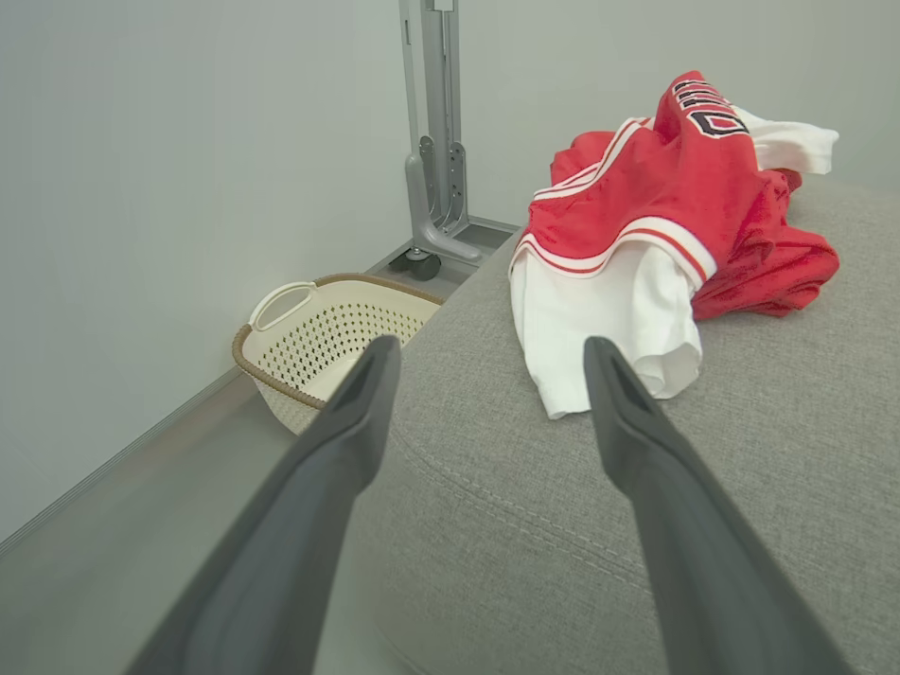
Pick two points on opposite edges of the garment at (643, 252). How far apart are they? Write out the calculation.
Actual size ≈ 15.8 cm
Edge pixels: (519, 339), (766, 169)
Size in pixels = √((766 − 519)² + (339 − 169)²) = 300 px
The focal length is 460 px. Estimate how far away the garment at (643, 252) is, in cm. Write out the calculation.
Depth = focal length × actual size / size in pixels = 460 × 15.8 / 300 = 24.2 cm
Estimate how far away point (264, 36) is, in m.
0.559
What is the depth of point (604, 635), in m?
0.201
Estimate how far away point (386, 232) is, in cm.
88.6
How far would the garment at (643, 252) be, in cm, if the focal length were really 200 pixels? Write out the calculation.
Depth = focal length × actual size / size in pixels = 200 × 15.8 / 300 = 10.5 cm
